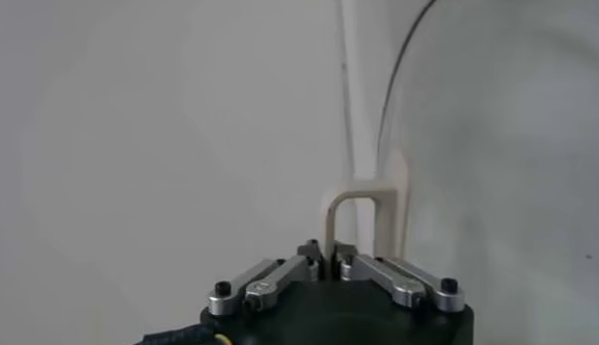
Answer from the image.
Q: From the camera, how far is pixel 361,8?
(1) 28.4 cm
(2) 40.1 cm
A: (2) 40.1 cm
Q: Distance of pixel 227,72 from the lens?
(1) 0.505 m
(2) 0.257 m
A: (1) 0.505 m
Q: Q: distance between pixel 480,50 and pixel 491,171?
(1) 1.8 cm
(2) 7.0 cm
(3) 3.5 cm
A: (2) 7.0 cm
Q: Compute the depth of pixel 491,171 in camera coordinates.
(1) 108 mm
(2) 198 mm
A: (2) 198 mm
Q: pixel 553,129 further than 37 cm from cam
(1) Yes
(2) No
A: (2) No
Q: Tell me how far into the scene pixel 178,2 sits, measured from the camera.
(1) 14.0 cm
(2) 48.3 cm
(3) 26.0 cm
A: (2) 48.3 cm
